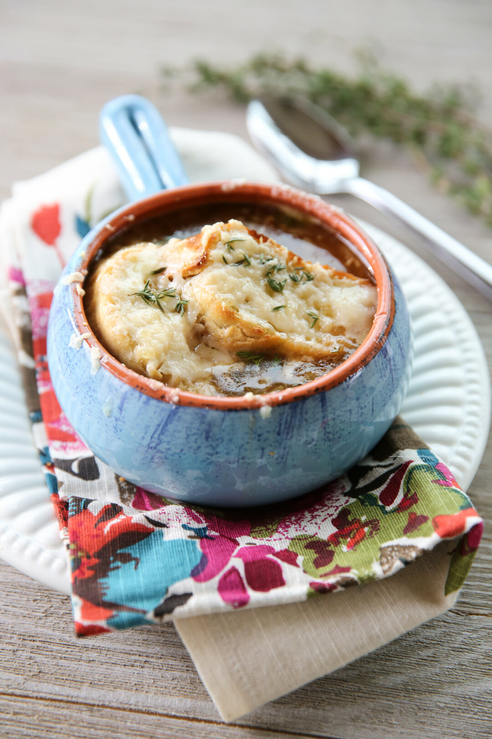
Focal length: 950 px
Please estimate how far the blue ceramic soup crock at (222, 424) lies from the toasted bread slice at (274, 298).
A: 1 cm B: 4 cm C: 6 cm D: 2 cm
C
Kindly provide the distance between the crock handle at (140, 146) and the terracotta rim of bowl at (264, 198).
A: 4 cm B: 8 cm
B
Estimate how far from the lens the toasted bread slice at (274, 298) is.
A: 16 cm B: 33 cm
B
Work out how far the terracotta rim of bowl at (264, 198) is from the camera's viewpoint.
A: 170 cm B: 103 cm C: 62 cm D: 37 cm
D
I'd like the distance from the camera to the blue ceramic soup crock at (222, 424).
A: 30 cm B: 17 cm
A
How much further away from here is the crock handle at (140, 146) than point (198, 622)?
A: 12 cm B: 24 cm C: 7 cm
A
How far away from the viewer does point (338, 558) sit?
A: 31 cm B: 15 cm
A
